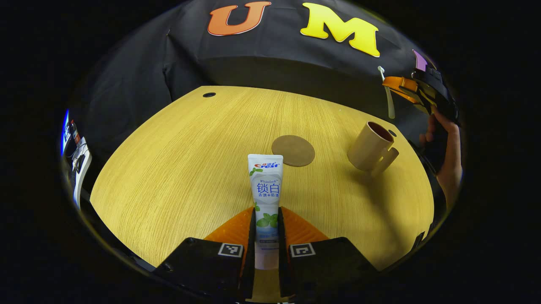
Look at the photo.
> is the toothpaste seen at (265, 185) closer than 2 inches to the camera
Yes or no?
No
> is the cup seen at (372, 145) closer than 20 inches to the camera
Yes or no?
Yes
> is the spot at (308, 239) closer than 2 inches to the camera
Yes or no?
No
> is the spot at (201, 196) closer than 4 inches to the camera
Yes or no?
No
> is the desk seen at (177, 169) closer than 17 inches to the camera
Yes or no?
Yes
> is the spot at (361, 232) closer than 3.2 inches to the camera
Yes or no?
No
